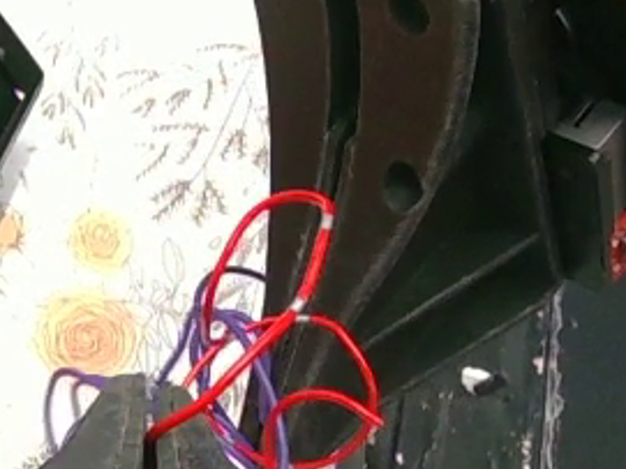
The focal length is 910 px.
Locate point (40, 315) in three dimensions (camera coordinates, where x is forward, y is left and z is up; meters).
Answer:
(0.336, 0.104, -0.031)

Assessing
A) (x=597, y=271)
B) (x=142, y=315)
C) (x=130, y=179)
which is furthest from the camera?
(x=130, y=179)

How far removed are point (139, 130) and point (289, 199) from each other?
0.215 metres

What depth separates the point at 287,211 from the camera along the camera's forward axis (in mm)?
189

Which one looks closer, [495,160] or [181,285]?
[495,160]

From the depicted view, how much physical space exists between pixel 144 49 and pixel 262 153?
7.1 cm

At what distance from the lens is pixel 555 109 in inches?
6.95

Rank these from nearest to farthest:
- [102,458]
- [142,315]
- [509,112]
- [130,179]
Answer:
1. [102,458]
2. [509,112]
3. [142,315]
4. [130,179]

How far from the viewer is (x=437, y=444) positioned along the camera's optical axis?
0.379 m

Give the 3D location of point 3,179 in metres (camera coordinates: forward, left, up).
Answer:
(0.355, 0.125, 0.023)

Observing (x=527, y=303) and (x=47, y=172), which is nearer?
(x=527, y=303)

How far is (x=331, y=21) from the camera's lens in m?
0.164

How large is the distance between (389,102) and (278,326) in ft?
0.166

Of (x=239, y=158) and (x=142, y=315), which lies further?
(x=239, y=158)

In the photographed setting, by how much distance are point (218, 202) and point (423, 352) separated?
0.191m

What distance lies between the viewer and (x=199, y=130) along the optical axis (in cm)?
39.7

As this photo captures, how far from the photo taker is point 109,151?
377 mm

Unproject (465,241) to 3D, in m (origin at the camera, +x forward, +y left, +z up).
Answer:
(0.201, -0.032, -0.002)

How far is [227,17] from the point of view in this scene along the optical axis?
1.405 feet

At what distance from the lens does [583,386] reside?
0.410 metres

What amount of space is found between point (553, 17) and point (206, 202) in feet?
0.778

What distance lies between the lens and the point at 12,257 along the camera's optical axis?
342 millimetres
